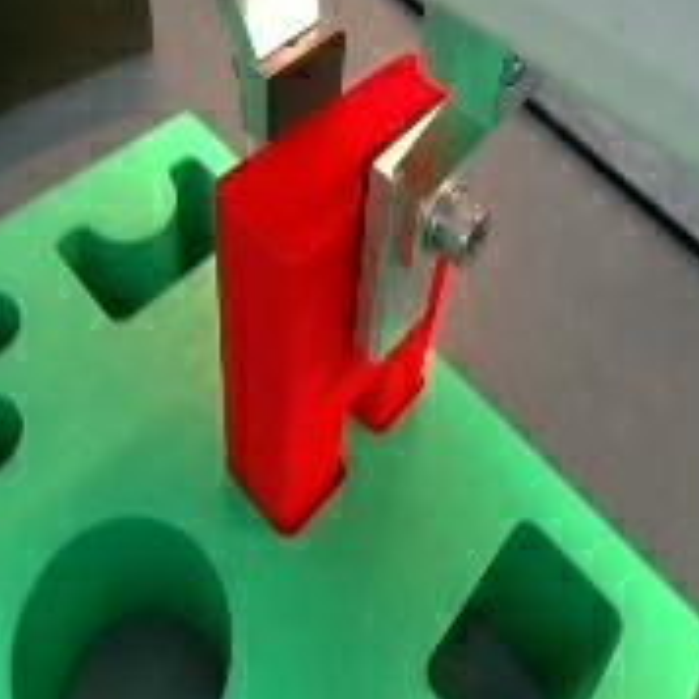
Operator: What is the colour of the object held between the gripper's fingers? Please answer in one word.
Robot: Red
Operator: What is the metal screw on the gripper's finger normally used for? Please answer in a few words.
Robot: Fastening parts together
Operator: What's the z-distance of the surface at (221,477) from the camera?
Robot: approx. 17.1 centimetres
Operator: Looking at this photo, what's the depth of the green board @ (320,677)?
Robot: approx. 14.8 centimetres
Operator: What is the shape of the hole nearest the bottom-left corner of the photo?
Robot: Round
